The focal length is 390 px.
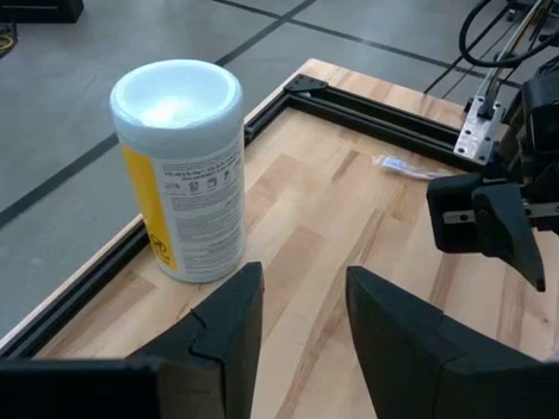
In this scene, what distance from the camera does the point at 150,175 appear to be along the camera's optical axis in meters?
0.31

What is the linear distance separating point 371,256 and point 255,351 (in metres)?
0.40

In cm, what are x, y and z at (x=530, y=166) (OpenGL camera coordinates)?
(17.5, 3.0, -27.1)

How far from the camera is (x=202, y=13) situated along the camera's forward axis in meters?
2.86

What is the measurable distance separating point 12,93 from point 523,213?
8.444 feet

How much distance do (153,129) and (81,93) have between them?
2.19 meters

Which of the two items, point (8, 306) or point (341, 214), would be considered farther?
point (8, 306)

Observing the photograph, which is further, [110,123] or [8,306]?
[110,123]

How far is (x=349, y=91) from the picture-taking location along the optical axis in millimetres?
709

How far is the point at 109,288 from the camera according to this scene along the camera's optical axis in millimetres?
420

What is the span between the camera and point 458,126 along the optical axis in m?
0.65

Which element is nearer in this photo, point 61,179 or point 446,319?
point 446,319

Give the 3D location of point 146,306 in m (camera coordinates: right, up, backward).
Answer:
(-0.144, -0.104, -0.409)

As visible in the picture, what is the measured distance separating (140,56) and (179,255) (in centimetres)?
240.2

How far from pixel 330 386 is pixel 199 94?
290 mm

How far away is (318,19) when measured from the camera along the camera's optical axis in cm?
288.5

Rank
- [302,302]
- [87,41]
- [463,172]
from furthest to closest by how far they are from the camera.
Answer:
[87,41] > [463,172] > [302,302]

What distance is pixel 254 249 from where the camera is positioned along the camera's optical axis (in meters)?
0.47

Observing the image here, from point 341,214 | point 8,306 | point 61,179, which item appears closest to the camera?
point 341,214

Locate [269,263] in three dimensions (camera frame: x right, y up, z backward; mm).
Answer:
(-12, -64, -456)

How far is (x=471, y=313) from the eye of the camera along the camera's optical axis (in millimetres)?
427

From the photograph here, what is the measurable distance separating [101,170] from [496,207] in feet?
5.82

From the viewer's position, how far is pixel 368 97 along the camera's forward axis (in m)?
0.70
